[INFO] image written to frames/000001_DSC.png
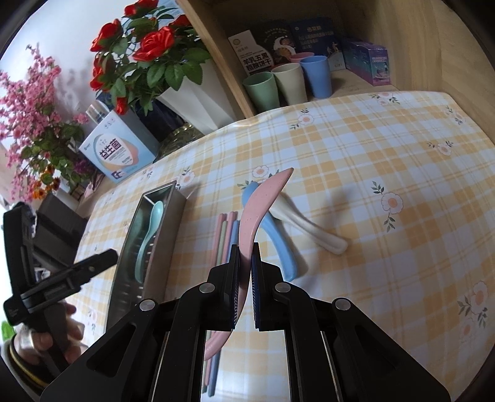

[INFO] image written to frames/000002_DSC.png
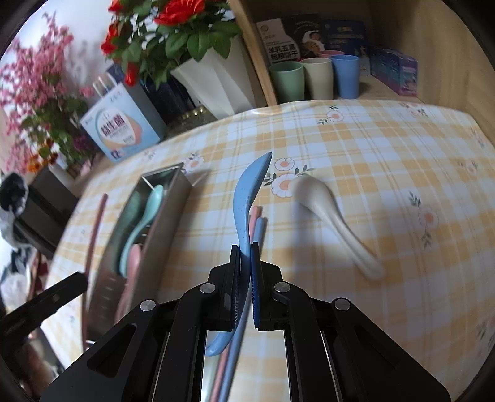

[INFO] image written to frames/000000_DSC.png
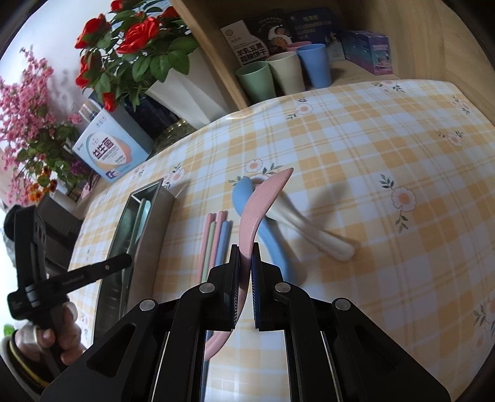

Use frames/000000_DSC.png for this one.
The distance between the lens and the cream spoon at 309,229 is 7 inches.
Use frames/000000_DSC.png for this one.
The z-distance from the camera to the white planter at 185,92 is 13 inches.
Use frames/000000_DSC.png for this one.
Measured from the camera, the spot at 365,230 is 6 inches away.
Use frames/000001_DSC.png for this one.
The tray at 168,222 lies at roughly 11 inches from the camera.
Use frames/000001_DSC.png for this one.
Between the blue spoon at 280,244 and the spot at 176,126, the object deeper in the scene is the spot at 176,126.
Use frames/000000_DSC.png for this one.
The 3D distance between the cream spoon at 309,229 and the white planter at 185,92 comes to 13 inches.
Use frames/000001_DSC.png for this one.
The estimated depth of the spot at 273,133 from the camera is 13 inches.
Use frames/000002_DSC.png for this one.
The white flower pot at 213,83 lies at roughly 12 inches from the camera.
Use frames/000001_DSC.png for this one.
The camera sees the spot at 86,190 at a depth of 35 inches.
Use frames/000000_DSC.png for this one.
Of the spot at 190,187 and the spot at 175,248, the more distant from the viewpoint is the spot at 190,187.
